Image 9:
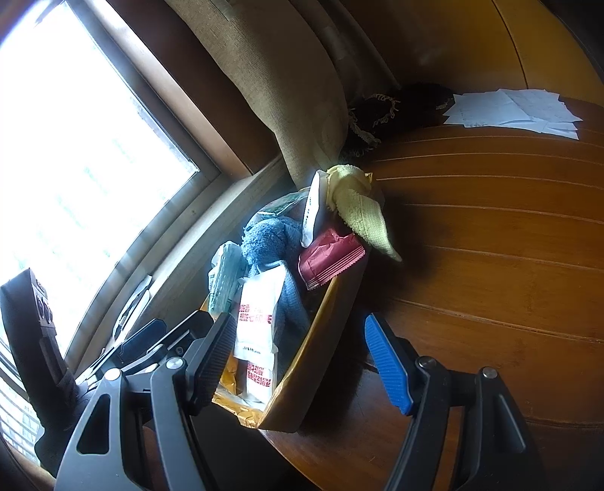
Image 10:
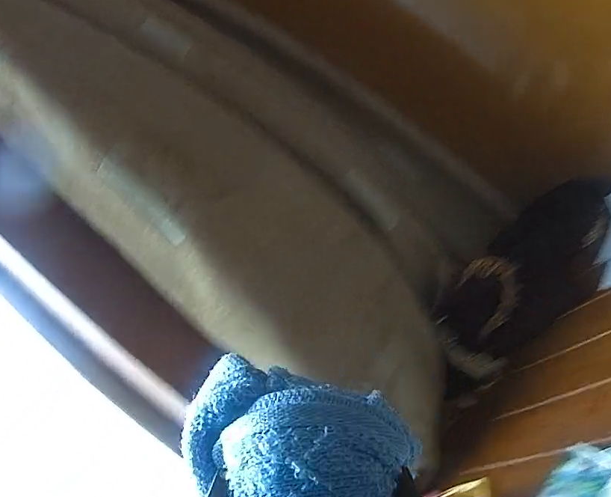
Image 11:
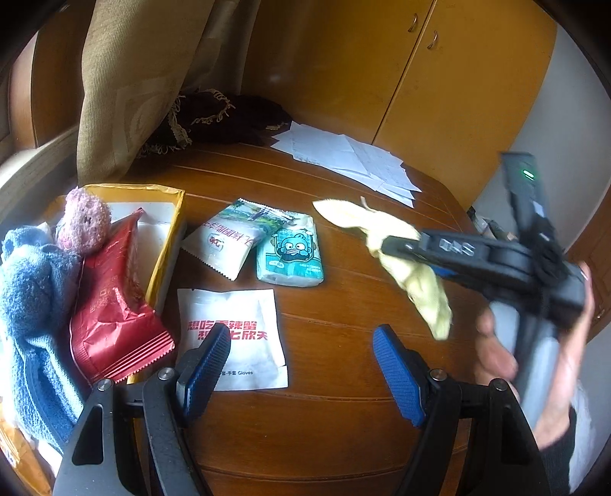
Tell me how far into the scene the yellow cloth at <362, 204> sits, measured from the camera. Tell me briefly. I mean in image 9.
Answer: Roughly 20.0 cm.
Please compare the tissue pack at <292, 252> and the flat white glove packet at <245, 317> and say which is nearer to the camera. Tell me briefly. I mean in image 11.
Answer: The flat white glove packet, it seems.
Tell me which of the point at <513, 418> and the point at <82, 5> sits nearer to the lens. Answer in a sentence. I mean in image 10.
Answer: The point at <513, 418> is in front.
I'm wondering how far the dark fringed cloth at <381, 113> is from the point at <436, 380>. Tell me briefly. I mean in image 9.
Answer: roughly 52.0 cm
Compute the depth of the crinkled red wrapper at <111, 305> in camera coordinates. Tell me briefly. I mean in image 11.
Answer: About 8.6 cm from the camera.
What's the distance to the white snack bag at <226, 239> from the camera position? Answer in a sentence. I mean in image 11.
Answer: The white snack bag at <226, 239> sits about 19.6 cm away.
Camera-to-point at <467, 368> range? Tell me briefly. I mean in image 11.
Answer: 19.8 cm, roughly.
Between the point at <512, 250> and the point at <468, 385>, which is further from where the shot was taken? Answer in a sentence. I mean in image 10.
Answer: That's the point at <512, 250>.
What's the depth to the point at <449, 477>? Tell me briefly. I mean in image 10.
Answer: Maybe 40.5 cm.
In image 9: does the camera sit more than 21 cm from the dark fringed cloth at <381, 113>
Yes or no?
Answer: Yes.
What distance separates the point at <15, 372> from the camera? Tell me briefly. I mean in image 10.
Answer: Roughly 51.5 cm.
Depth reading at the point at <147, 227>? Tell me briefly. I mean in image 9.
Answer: Around 37.0 cm.
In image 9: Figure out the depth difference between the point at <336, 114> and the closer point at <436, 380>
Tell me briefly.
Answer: Estimated 30.2 cm.
